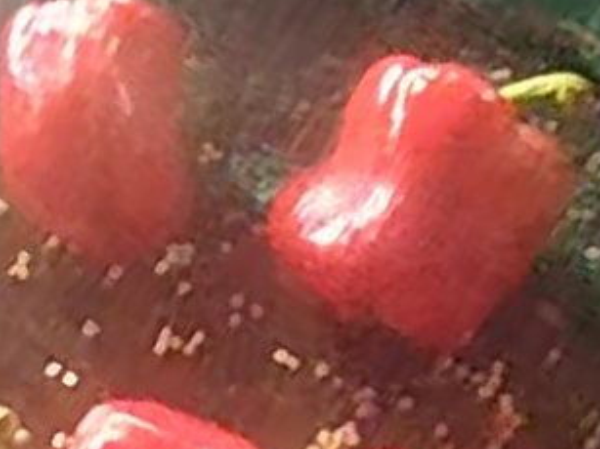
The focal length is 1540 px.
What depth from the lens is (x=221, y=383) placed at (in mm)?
521

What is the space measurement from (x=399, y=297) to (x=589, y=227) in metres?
0.098

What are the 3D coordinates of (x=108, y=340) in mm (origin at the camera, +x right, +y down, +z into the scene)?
(-66, 40, 527)

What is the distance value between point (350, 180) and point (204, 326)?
0.078m

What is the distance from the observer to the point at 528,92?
1.682ft

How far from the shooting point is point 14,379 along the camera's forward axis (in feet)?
1.698

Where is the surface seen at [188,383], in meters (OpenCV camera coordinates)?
(-0.038, 0.054, 0.521)

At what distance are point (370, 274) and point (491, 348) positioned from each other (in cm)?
7.0

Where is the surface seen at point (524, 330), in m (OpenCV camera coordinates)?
(0.076, 0.036, 0.533)

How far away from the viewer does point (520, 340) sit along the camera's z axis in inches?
20.96

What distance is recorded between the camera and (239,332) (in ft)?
1.739

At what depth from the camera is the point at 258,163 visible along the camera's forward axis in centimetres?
55.7

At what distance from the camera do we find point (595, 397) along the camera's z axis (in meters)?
0.526

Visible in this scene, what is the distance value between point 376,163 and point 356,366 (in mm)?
77

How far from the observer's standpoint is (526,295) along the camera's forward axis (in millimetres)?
536

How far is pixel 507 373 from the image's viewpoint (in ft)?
1.731

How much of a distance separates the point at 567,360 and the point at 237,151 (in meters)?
0.137
